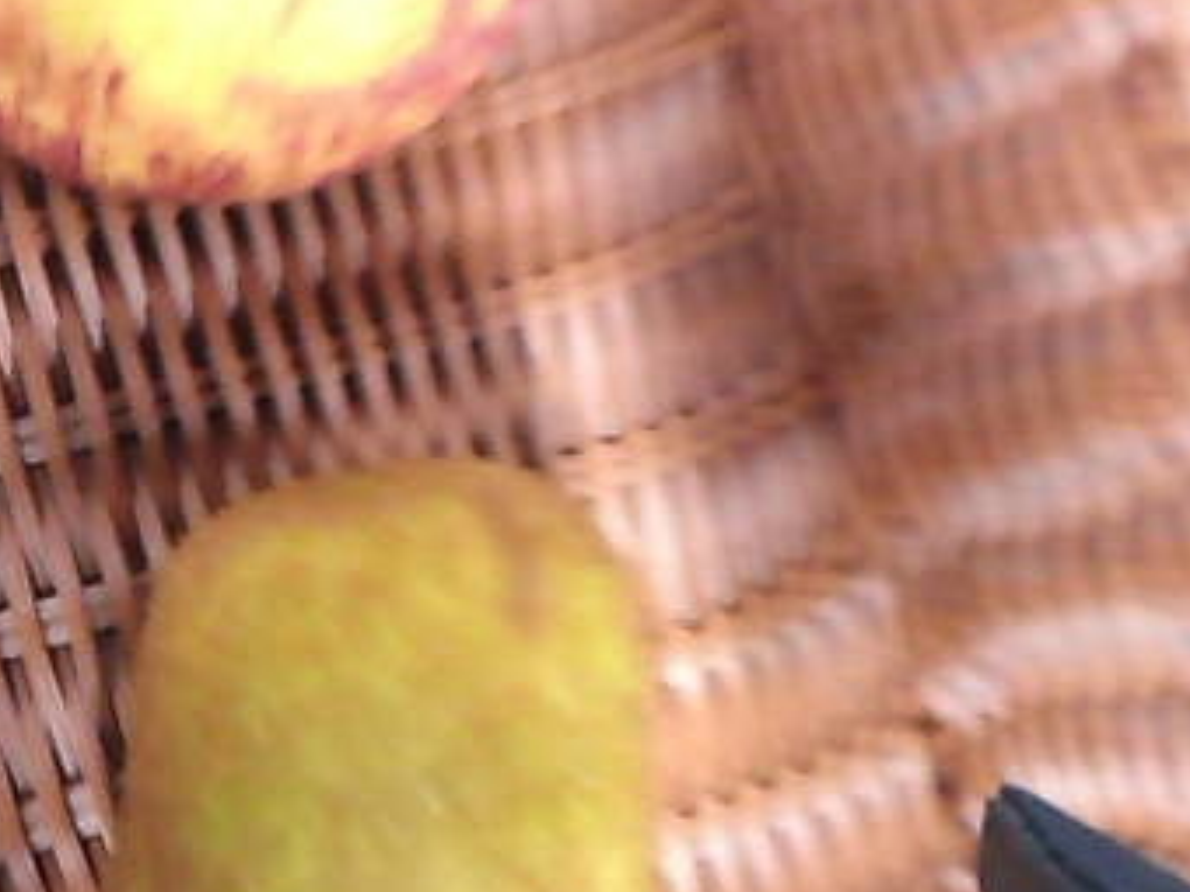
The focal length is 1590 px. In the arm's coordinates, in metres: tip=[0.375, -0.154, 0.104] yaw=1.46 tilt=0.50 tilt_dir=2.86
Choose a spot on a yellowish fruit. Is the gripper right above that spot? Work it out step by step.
Yellowish fruit: pixel (386, 827)
Where the gripper would land: (439, 824)
Gap right in the picture: about -0.004 m
Gap up in the picture: about 0.000 m
Picture right, in the arm's axes = (cos(yaw), sin(yaw)) = (cos(1.46), sin(1.46)) = (0.111, 0.994)
Picture up, in the arm's axes = (-sin(yaw), cos(yaw)) = (-0.994, 0.111)
Move = gap right * picture right + gap up * picture up = -0.004 * (0.111, 0.994) + 0.000 * (-0.994, 0.111) = (0.000, -0.004) m
New position = tip + move = (0.375, -0.154) + (0.000, -0.004) = (0.375, -0.158) m
Length of the move = sqrt(0.000^2 + (-0.004)^2) = 0.004 m
Lined up (within 0.02 m)? 0.004 < 0.02, so yes
